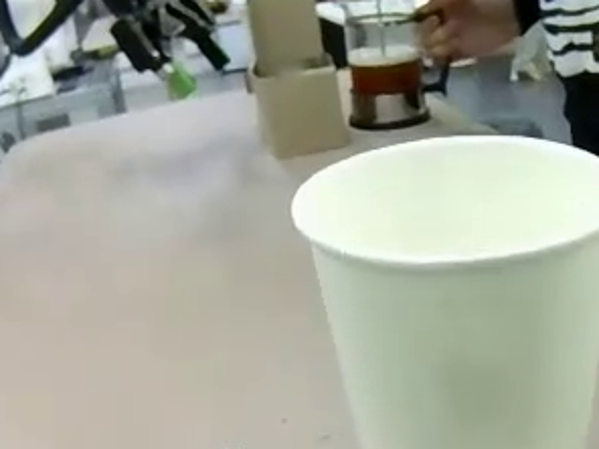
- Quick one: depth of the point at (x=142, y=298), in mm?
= 535
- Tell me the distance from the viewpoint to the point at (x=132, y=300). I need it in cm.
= 53.3
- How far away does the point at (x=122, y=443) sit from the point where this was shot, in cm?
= 37.5
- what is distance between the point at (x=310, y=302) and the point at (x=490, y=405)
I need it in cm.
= 32.3
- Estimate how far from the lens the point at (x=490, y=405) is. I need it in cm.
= 16.8
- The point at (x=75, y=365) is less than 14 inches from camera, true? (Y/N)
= N
